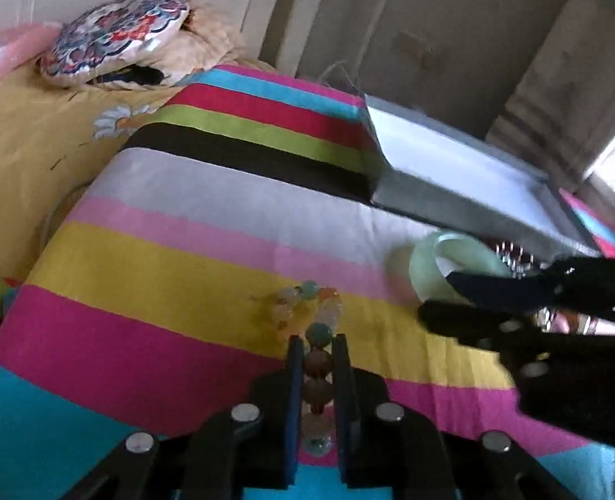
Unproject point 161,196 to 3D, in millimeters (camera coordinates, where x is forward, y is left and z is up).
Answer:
(195, 89, 33)

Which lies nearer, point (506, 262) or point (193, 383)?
point (193, 383)

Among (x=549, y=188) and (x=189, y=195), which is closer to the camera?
(x=189, y=195)

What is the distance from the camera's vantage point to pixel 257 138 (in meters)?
0.277

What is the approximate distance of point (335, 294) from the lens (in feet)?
0.570

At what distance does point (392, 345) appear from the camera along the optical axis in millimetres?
165

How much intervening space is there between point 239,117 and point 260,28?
2.668 feet

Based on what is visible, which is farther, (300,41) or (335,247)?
(300,41)

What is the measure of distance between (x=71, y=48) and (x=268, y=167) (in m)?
0.674

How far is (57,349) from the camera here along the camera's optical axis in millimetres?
112

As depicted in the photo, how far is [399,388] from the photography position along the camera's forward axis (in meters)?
0.148

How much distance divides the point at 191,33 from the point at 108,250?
0.822m

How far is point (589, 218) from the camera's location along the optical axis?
475mm

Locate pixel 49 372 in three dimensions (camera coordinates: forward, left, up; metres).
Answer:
(0.104, 0.105, -0.048)

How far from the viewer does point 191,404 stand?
0.385ft

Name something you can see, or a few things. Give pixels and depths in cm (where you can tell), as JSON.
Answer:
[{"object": "bead bracelet", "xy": [316, 341]}, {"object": "striped bed cover", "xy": [186, 279], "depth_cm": 15.8}]

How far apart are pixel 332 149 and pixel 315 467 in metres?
0.255

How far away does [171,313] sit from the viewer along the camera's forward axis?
0.143 m
